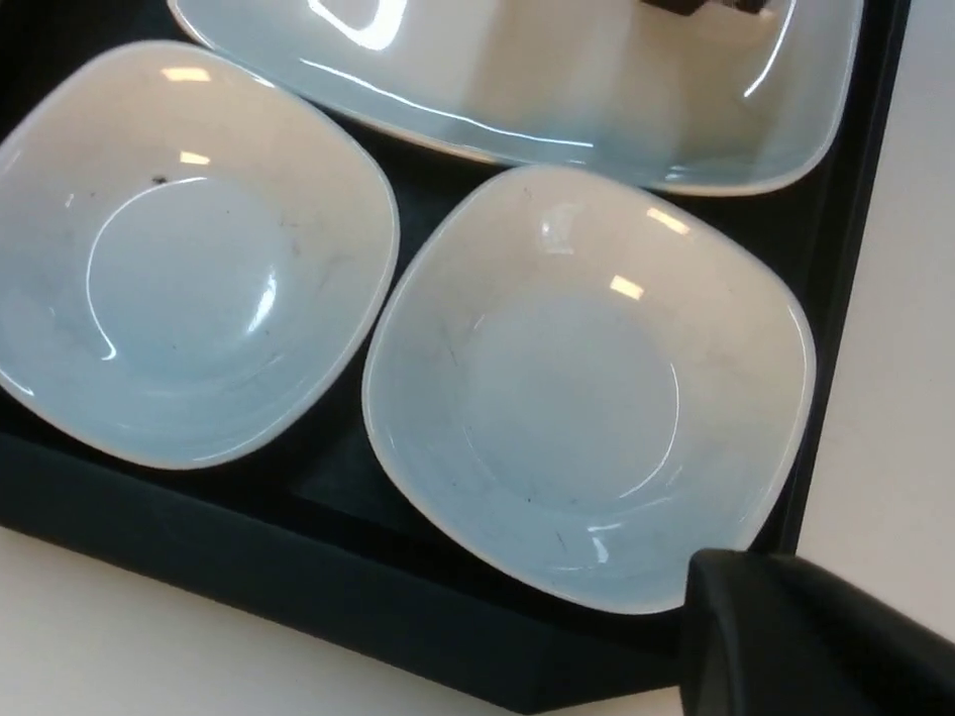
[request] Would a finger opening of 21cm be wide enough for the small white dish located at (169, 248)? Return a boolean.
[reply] True
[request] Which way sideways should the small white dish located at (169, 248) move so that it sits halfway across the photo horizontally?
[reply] Right
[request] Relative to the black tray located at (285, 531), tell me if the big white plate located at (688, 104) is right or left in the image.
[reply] Right
